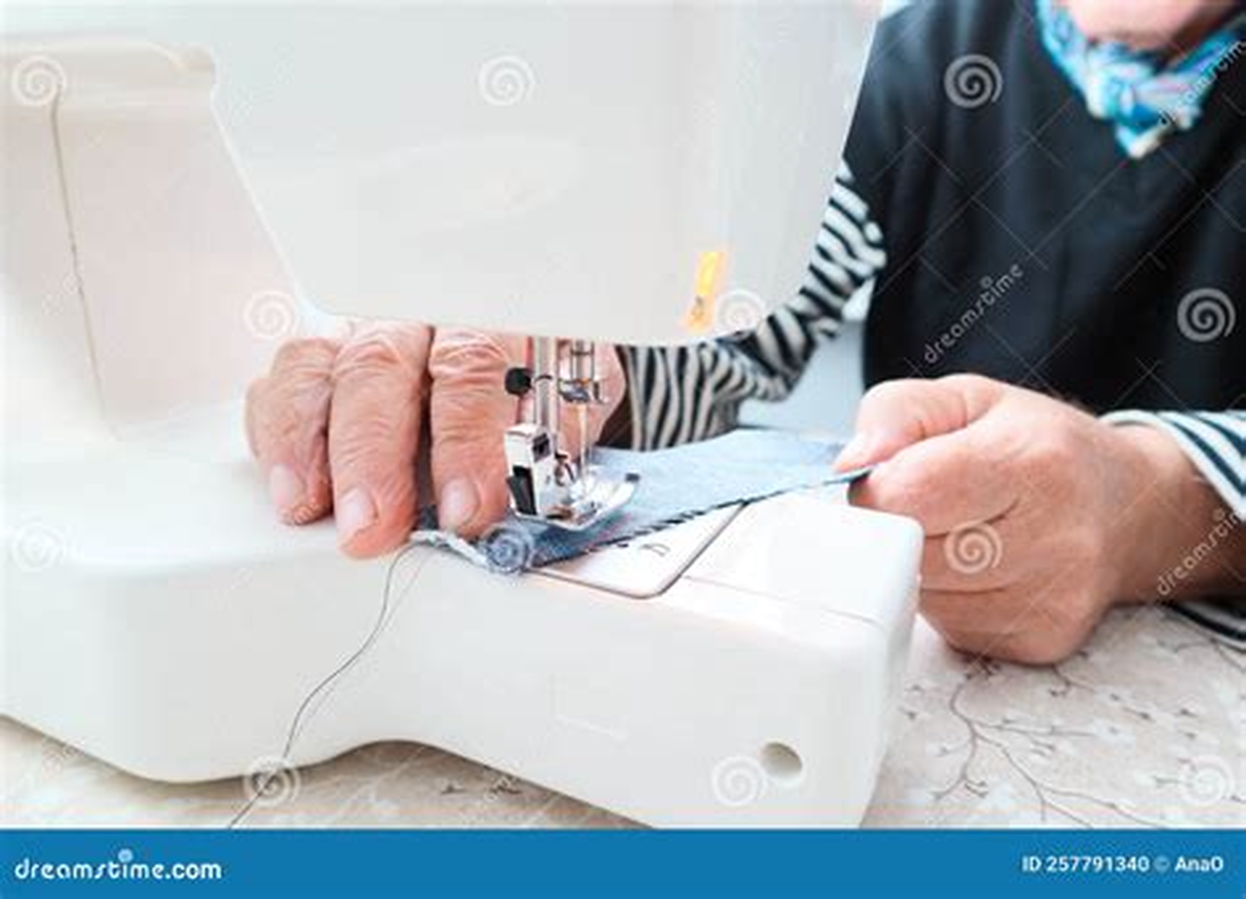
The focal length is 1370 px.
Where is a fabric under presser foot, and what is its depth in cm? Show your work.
Pixel: (661, 498)
Endpoints: (414, 540), (839, 445)
Span in pixels = √((839 − 414)² + (540 − 445)²) = 435 px
Physical span ≈ 11.8 cm
Depth = focal length × physical span ÷ span in pixels = 1370 × 11.8 ÷ 435 = 37.2 cm
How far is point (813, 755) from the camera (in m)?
0.308
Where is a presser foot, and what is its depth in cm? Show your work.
Pixel: (590, 500)
Endpoints: (519, 516), (640, 477)
Span in pixels = √((640 − 519)² + (516 − 477)²) = 127 px
Physical span ≈ 3.3 cm
Depth = focal length × physical span ÷ span in pixels = 1370 × 3.3 ÷ 127 = 35.6 cm
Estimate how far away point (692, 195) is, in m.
0.268
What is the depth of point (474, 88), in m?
0.278
